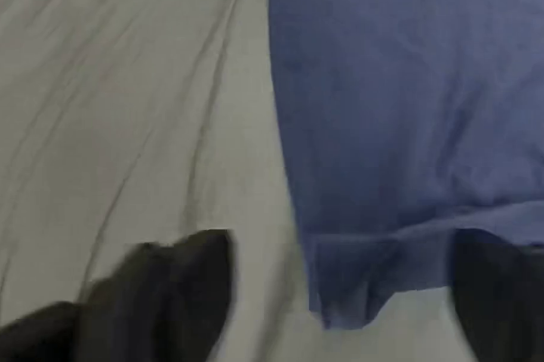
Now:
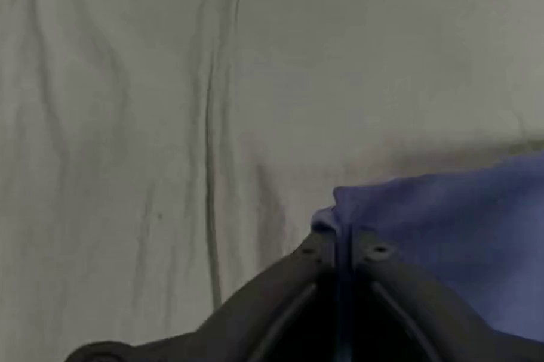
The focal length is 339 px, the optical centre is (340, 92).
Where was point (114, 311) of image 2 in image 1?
out of view
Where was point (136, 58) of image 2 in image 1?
out of view
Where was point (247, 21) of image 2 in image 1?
out of view
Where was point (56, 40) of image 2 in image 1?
out of view
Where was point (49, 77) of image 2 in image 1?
out of view
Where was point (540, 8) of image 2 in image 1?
out of view
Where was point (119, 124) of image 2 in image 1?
out of view
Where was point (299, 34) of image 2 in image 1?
out of view
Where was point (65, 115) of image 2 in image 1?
out of view
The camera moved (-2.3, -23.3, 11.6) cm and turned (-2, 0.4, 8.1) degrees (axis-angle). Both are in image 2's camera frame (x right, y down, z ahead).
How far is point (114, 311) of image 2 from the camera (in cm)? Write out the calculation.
Same point in image 1: out of view, so can't triangulate
Depth by eye ~ 15.4 cm
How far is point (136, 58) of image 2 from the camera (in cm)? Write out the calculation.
Same point in image 1: out of view, so can't triangulate
Depth by eye ~ 27.1 cm
